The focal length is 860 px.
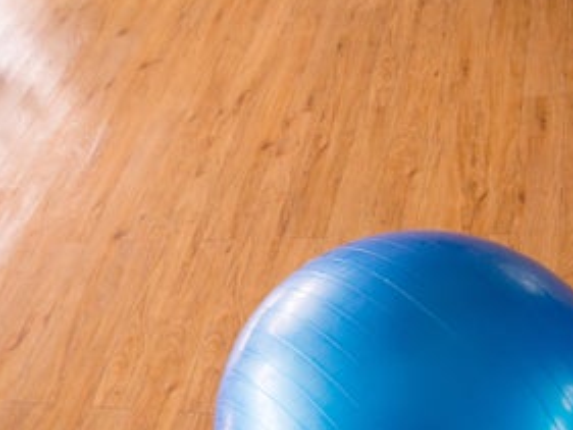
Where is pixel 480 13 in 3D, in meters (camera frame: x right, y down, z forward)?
(0.56, -0.59, 2.65)

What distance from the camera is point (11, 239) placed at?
226 cm

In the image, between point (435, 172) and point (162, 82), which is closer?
point (435, 172)

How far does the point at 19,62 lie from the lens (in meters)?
2.97

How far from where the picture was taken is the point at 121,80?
9.00 ft

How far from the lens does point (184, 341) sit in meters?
1.90

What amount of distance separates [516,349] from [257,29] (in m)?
1.93

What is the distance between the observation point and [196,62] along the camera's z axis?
9.00 ft

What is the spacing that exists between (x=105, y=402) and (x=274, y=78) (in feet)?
3.88

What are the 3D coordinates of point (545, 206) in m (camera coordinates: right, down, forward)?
(0.57, -0.01, 2.01)

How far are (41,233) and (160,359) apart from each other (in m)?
0.61

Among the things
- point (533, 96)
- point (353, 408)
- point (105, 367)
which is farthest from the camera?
point (533, 96)

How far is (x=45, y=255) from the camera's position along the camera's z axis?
2191 millimetres

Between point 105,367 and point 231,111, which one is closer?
point 105,367

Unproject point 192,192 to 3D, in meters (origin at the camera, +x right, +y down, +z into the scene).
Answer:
(-0.25, -0.06, 2.27)

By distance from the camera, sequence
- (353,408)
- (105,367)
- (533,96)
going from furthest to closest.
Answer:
(533,96) > (105,367) > (353,408)

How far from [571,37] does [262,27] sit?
931 mm

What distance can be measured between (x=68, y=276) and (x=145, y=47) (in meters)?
1.03

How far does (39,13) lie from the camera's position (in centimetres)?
320

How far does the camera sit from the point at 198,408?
1.76m

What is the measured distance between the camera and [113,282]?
2073 mm

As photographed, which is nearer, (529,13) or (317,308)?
(317,308)

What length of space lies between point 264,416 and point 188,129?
4.85 feet
